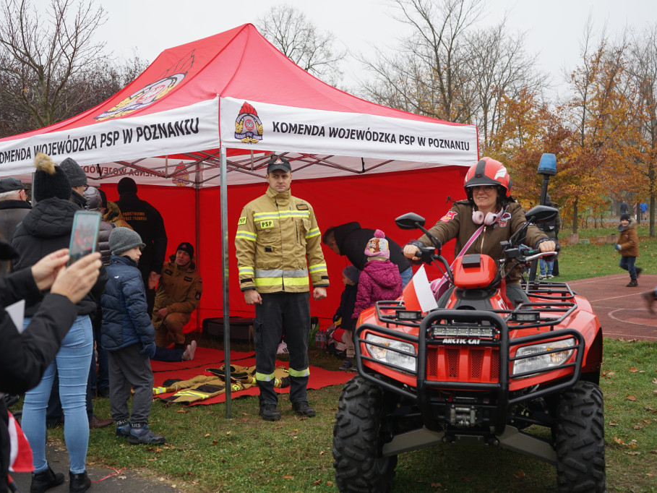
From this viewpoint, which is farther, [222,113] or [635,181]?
[635,181]

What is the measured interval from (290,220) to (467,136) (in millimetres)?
2599

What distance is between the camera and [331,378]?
22.8 feet

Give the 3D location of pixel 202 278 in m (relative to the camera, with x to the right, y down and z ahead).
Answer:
(-2.15, 0.55, 10.37)

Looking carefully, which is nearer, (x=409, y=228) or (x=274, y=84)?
(x=409, y=228)

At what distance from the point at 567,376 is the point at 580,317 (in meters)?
0.53

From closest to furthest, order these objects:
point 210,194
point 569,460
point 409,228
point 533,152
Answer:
point 569,460 → point 409,228 → point 210,194 → point 533,152

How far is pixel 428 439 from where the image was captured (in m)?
3.26

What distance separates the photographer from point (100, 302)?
4.99 m

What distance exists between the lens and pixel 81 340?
11.9 ft

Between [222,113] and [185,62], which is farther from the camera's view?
[185,62]

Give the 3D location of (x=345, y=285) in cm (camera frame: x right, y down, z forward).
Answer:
(22, 52, 826)

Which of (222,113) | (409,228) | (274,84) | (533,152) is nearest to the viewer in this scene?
(409,228)

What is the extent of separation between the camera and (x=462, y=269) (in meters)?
3.40

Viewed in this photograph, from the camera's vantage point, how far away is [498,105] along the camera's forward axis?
26.9 meters

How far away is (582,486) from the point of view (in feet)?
9.79

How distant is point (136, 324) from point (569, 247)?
78.6 feet

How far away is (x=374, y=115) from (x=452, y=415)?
3817 millimetres

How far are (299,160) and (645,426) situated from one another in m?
5.17

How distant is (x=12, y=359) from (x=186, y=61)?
256 inches

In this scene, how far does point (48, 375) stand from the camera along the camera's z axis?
3761 millimetres

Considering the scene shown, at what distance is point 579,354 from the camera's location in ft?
9.91

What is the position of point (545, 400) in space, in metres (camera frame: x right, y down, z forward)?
(1.23, 0.88, 3.50)
